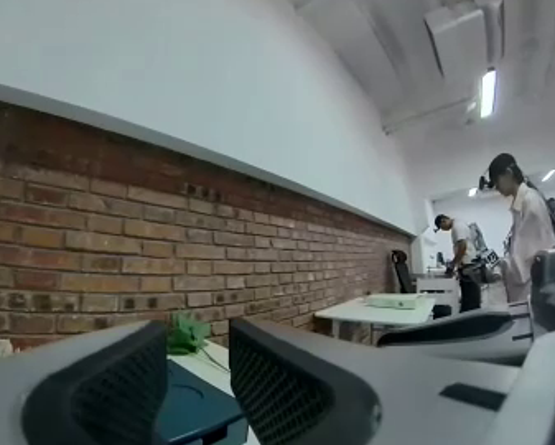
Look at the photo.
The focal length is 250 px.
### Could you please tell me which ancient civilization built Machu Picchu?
The Inca

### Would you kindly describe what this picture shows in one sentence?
A gripper's two dark jaws are in the foreground of a room with a partly white wall, pale tables, and two people in dark caps standing on the right.

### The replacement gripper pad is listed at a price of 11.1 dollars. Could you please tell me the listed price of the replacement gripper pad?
11.1 dollars

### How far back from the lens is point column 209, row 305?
0.9 m.

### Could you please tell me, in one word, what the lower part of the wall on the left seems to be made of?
Brick

